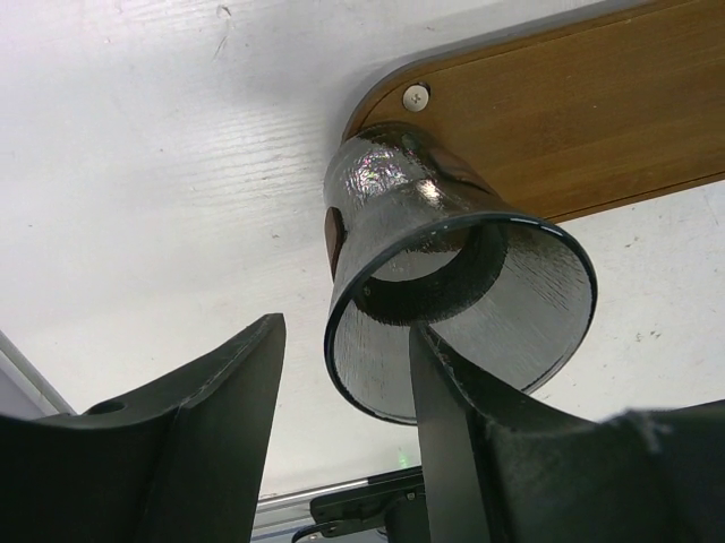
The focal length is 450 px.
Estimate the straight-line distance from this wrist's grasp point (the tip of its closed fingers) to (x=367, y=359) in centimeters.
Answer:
1.6

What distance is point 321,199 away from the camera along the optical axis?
0.816 ft

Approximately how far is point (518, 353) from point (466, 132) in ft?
0.358

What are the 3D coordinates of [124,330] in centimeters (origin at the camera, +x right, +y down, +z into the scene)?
(-15.3, 3.5, 28.6)

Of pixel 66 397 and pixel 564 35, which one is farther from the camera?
pixel 66 397

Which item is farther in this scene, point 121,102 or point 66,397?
point 66,397

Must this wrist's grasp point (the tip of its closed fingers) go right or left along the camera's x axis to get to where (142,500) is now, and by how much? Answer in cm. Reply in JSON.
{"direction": "left", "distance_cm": 2.5}

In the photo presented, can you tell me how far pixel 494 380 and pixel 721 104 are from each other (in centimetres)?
22.2

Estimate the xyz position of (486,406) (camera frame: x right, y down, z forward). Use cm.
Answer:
(2.2, 2.2, 7.7)

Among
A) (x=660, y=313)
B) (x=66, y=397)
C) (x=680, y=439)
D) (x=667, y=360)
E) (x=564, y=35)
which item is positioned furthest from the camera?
(x=667, y=360)

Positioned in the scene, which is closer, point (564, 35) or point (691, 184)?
point (564, 35)

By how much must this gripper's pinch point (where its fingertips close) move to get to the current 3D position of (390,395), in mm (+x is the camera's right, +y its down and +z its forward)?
(15, 24, 5)

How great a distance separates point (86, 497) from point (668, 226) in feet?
1.123

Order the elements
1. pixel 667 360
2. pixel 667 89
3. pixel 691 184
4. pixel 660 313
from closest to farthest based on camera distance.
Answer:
1. pixel 667 89
2. pixel 691 184
3. pixel 660 313
4. pixel 667 360

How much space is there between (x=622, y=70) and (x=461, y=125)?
76 millimetres

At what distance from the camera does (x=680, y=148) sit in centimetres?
22.9

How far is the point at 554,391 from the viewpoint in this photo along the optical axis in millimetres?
383

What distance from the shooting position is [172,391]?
0.275 ft

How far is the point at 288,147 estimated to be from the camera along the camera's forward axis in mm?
229

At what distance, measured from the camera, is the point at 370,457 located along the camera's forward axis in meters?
0.408

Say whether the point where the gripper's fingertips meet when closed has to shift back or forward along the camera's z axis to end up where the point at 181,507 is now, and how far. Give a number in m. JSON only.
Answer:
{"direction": "back", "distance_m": 0.078}

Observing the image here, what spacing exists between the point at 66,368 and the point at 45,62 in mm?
198

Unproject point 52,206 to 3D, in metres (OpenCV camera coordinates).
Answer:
(-0.162, -0.037, 0.232)

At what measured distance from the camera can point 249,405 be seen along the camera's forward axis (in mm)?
110

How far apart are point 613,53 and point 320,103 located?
135 mm

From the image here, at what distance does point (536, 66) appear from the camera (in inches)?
7.69

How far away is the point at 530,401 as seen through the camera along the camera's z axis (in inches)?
3.20
